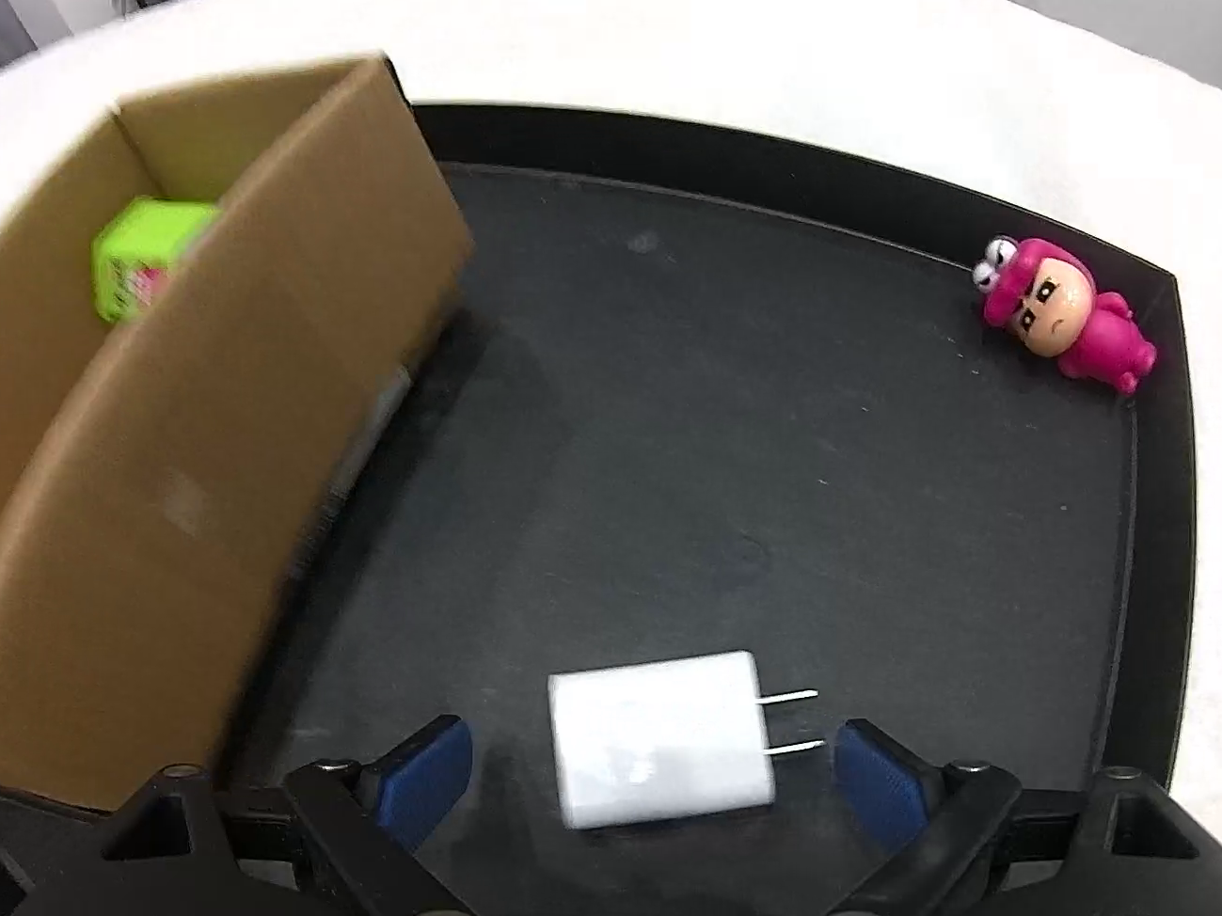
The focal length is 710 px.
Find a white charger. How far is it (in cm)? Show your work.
Position in the image: (660, 752)
Endpoints: (677, 660), (697, 813)
Size in pixels = sqrt((697 - 677)^2 + (813 - 660)^2) = 154 px
True size: about 3.4 cm
Distance = focal length * true size / size in pixels = 710 * 3.4 / 154 = 15.7 cm
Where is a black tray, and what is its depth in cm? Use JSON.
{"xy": [820, 428], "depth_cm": 19.3}
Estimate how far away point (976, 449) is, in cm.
18.9
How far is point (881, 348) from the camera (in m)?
0.203
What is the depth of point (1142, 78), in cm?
26.6
